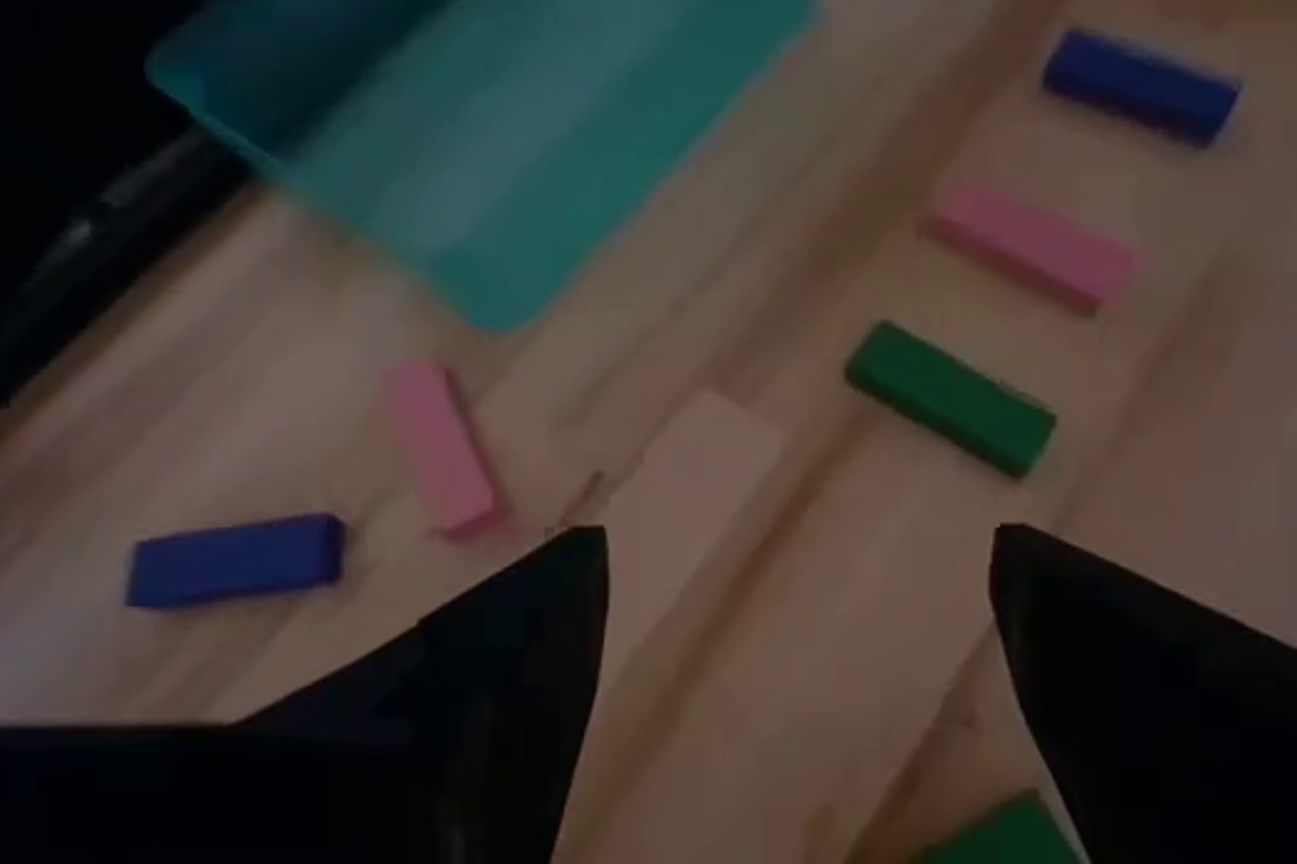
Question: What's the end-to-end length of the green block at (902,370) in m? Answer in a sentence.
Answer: Measured along its longest side, the green block at (902,370) is about 0.073 m.

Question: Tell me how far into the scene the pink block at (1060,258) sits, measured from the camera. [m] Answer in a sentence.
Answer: The image puts the pink block at (1060,258) at a depth of 0.311 m.

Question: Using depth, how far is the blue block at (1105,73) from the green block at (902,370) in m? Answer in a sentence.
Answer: Between the blue block at (1105,73) and the green block at (902,370), the distance is 0.168 m.

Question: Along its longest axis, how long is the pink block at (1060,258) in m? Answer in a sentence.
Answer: The longest side of the pink block at (1060,258) is approximately 0.078 m.

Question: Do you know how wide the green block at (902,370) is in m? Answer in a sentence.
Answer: The green block at (902,370) is roughly 0.026 m across.

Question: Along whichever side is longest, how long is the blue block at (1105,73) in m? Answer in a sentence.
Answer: The estimated length of the blue block at (1105,73) is 0.075 m.

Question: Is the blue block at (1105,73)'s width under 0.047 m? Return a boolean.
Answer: true

